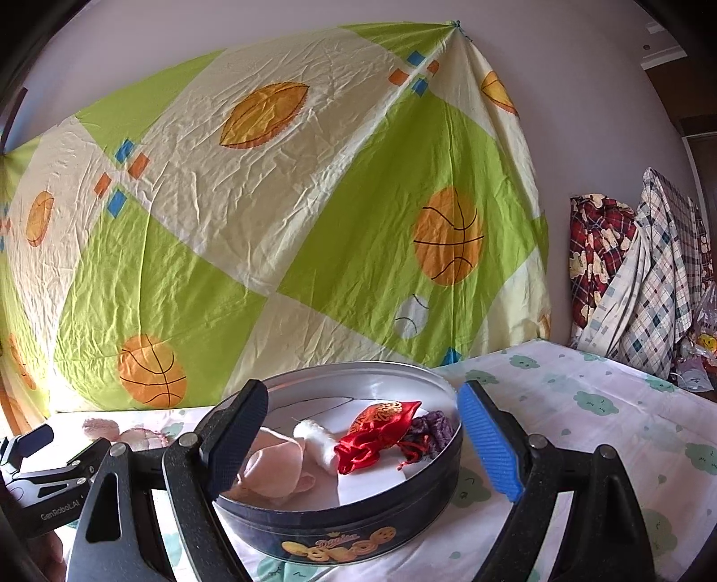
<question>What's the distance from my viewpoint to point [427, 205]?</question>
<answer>42.1 cm.</answer>
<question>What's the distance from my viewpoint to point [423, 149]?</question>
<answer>40.7 cm.</answer>
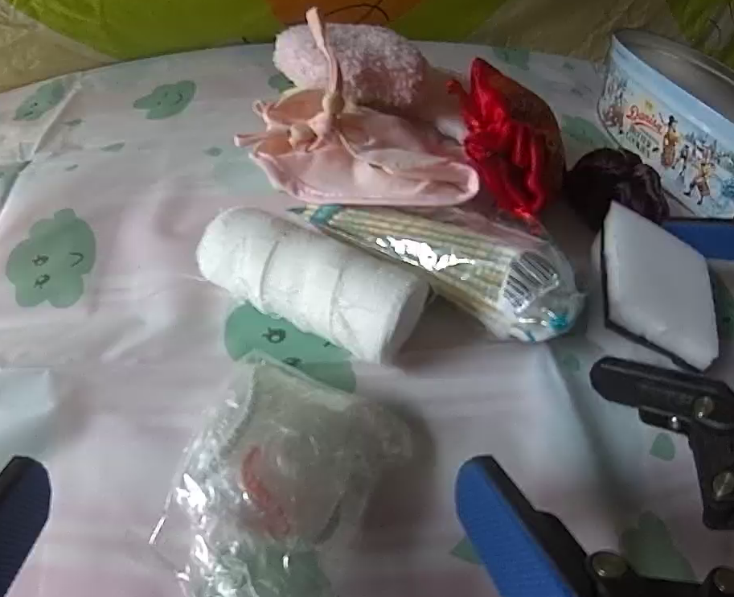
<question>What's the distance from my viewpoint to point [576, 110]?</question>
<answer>35.1 cm.</answer>
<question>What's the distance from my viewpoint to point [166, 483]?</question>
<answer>12.9 cm.</answer>
